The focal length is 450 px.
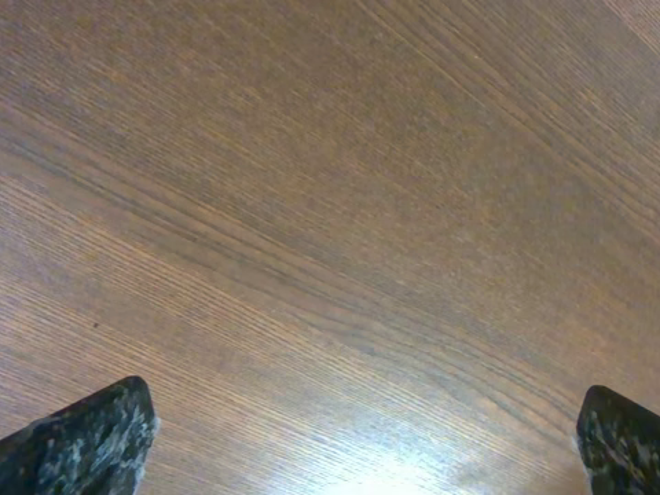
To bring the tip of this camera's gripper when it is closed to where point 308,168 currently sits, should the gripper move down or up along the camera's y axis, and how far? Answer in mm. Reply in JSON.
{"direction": "up", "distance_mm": 79}

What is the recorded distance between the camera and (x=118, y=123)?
24.1cm

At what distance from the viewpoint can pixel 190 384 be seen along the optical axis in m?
0.262

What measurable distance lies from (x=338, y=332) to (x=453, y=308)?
7.6 cm

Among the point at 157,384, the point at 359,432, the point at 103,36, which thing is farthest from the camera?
the point at 359,432

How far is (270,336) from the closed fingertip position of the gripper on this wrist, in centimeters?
17.8

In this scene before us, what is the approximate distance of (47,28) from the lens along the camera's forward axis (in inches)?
9.10

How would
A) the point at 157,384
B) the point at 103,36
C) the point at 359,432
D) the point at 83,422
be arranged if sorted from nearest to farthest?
the point at 83,422 < the point at 103,36 < the point at 157,384 < the point at 359,432

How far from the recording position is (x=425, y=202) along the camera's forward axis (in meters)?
0.273

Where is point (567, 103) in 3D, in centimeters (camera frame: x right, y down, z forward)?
(15.8, -9.6, 28.1)

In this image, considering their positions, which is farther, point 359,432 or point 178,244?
point 359,432

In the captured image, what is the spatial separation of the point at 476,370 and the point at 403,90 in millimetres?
187

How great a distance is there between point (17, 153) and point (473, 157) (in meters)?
0.248

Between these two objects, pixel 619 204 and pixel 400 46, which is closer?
pixel 400 46

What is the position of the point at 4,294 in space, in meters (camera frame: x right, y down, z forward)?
(-0.163, 0.024, 0.242)

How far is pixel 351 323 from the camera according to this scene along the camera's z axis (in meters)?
0.274

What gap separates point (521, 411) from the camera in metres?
0.302

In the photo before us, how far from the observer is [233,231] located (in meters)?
0.256

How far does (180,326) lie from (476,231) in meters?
0.186

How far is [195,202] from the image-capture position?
0.251m

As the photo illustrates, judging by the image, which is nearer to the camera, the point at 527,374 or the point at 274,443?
the point at 274,443

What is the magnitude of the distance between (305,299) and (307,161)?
0.263 ft

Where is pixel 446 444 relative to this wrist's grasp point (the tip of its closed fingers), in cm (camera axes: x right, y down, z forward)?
(7.0, 10.0, 20.0)

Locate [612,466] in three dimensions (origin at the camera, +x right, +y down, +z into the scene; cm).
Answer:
(5.4, 4.2, 8.0)

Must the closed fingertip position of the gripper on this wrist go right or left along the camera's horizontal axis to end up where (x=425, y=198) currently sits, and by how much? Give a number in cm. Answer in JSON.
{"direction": "right", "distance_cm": 5.1}

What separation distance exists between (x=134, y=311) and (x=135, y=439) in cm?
17.4

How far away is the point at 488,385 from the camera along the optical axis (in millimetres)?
295
